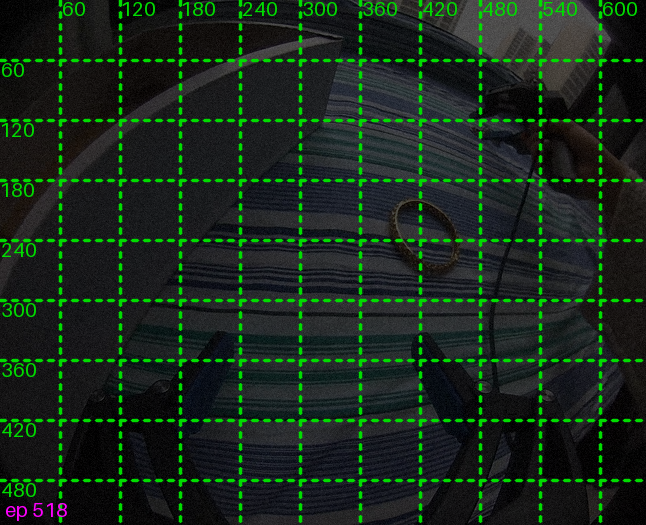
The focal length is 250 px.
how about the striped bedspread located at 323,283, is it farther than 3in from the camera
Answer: yes
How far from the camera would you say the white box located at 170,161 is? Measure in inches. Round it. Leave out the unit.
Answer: 3
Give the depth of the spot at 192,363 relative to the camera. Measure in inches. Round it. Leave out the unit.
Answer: 3
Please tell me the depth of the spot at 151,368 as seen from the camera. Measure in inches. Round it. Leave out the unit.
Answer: 4
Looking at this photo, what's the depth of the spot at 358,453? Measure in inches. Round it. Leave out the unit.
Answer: 4
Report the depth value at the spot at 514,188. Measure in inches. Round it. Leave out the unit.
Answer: 11
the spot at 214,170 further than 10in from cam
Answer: no
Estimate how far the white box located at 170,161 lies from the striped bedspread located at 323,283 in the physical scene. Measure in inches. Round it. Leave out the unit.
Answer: 4
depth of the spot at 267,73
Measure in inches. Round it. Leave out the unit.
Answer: 4
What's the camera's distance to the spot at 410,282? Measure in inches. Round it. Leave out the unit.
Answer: 7
